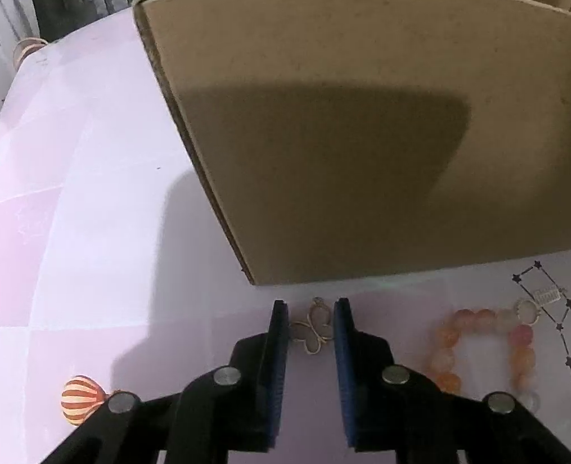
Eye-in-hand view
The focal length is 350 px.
Determine whether the point at (x=253, y=448) is positioned at a distance of less than 3 centimeters from the camera. Write 1 for yes and 0 for no.
Answer:
0
How far away does the point at (x=302, y=320) sit from the point where this was shot?
Answer:
12.8 centimeters
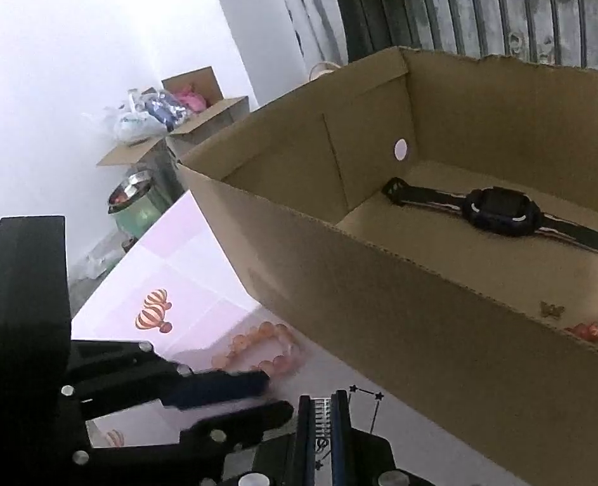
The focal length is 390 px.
Determine whether the point at (x=175, y=111) is positioned at a distance of less than 300 centimeters from the camera. Write 1 for yes and 0 for no.
Answer:
1
How far away does the point at (x=411, y=45) sit from the point where this was shot?
Answer:
216.9 centimeters
